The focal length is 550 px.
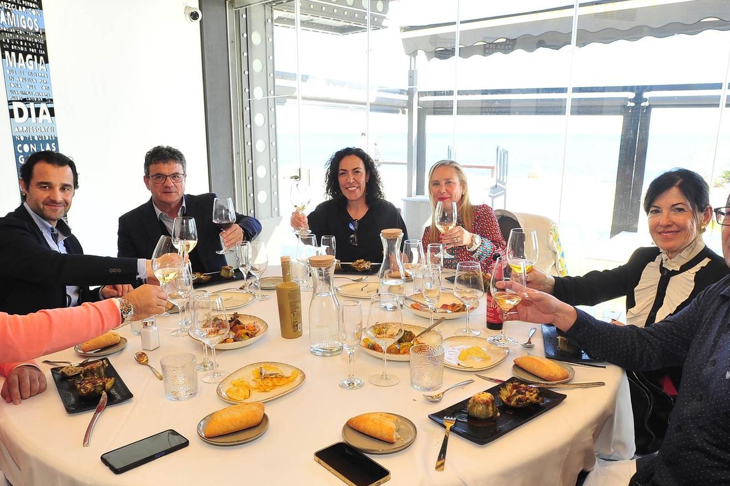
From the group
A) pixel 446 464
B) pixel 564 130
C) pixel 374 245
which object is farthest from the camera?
pixel 564 130

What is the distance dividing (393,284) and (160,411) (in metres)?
1.10

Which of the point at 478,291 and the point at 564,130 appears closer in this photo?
the point at 478,291

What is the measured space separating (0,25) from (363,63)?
9.75 feet

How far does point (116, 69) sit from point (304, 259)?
2.88m

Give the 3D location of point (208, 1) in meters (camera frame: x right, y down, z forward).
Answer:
(-1.60, -2.44, 5.67)

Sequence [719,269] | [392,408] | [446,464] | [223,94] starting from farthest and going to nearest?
[223,94] → [719,269] → [392,408] → [446,464]

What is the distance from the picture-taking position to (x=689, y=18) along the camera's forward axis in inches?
153

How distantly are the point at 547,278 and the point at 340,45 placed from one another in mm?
4104

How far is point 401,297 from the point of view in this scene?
2.12 metres

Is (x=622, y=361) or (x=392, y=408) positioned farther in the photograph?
(x=622, y=361)

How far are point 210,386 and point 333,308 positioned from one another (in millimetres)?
470

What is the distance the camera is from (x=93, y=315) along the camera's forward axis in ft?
5.09

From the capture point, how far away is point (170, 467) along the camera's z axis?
1122 millimetres

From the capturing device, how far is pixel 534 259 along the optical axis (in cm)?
191

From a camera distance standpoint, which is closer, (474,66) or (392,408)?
(392,408)

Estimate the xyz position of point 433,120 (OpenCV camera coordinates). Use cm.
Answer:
(63, -112, 516)

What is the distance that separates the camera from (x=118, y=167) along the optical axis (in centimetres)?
468

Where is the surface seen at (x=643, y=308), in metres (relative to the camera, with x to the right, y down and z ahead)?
(1.11, 0.27, 2.21)

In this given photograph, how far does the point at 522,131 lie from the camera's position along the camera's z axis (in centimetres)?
474

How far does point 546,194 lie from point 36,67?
3995 millimetres

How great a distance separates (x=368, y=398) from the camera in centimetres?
143

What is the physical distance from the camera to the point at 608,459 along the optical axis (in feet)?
5.32
